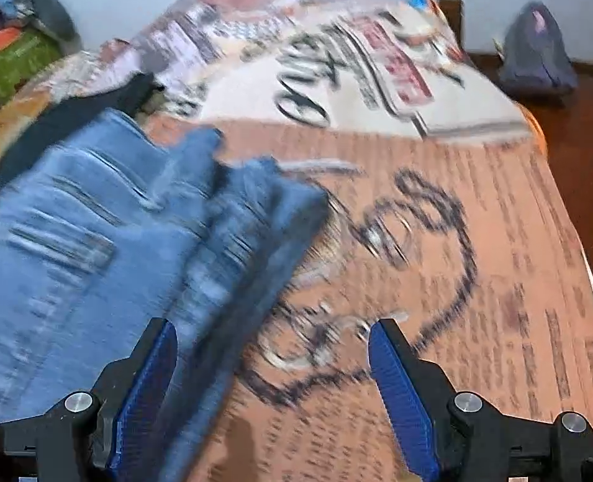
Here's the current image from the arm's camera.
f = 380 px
How far off is the grey-purple backpack at (534, 52) from point (259, 109)? Use metres. Answer: 1.37
How far off is the green bag at (3, 64) from whoever took this picture? Use metres. Answer: 1.14
Depth-wise, point (298, 331) or the grey-purple backpack at (534, 52): which comes first? Answer: point (298, 331)
